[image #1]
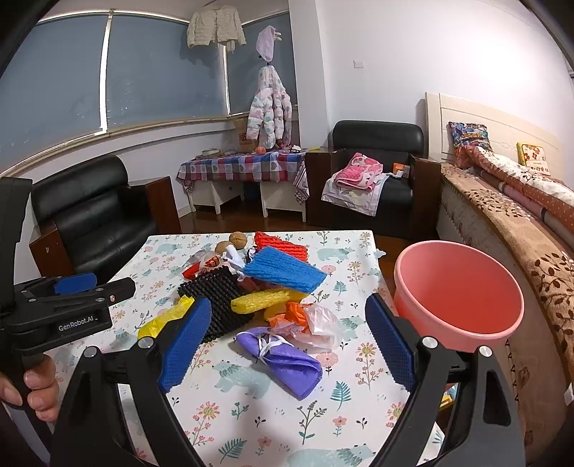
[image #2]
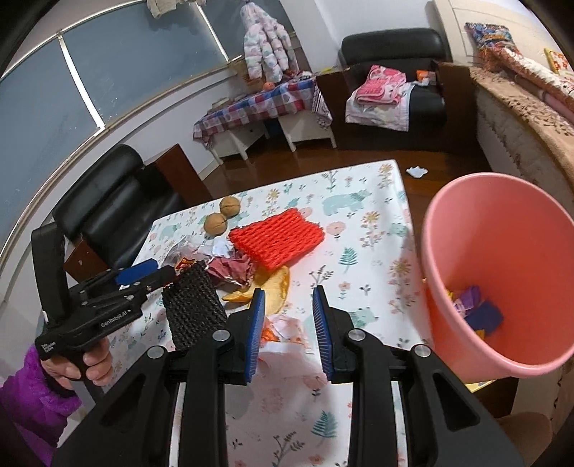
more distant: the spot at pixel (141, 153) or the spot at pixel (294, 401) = spot at pixel (141, 153)
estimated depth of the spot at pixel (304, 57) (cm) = 147.3
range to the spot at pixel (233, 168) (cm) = 195.1
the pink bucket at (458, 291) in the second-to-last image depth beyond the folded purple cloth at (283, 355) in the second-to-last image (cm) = 12.6
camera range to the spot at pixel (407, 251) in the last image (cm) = 19.4
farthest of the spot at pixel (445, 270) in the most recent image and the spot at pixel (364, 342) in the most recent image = spot at pixel (445, 270) in the most recent image
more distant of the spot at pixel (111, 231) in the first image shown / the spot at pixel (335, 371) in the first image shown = spot at pixel (111, 231) in the first image shown
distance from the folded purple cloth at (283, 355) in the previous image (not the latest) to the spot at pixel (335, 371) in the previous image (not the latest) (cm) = 5.7
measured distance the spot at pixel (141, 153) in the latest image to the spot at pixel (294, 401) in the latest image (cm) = 197.3
